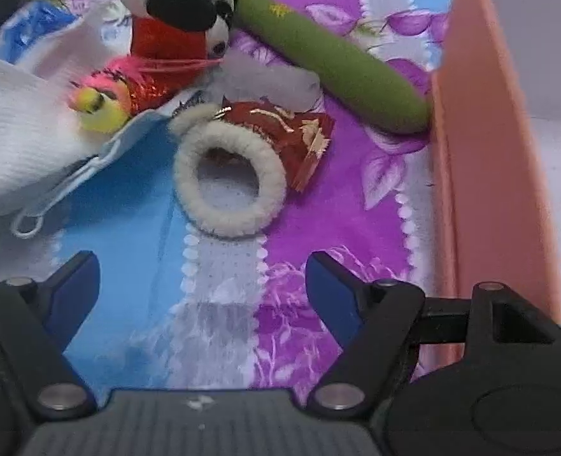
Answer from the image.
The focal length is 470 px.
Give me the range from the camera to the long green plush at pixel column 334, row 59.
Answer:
From where the picture was taken, the long green plush at pixel column 334, row 59 is about 27.5 cm away.
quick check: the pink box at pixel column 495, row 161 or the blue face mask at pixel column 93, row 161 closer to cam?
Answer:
From the camera's viewpoint, the closer of the pink box at pixel column 495, row 161 and the blue face mask at pixel column 93, row 161 is the pink box.
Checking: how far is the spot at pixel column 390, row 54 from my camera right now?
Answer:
Seen from the camera, the spot at pixel column 390, row 54 lies at a depth of 29.9 cm.
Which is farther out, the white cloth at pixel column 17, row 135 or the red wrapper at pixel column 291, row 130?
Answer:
Of the pair the white cloth at pixel column 17, row 135 and the red wrapper at pixel column 291, row 130, the one farther out is the red wrapper.
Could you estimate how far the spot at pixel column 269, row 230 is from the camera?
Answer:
The spot at pixel column 269, row 230 appears at a camera distance of 25.6 cm.
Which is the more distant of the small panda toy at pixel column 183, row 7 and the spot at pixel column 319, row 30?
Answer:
Of the two, the small panda toy at pixel column 183, row 7 and the spot at pixel column 319, row 30, the farther is the spot at pixel column 319, row 30.
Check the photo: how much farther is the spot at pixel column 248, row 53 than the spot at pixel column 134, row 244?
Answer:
The range offset of the spot at pixel column 248, row 53 beyond the spot at pixel column 134, row 244 is 6.0 cm.
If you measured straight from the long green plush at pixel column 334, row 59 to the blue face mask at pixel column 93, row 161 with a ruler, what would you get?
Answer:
Going straight from the long green plush at pixel column 334, row 59 to the blue face mask at pixel column 93, row 161 covers 15.5 cm.
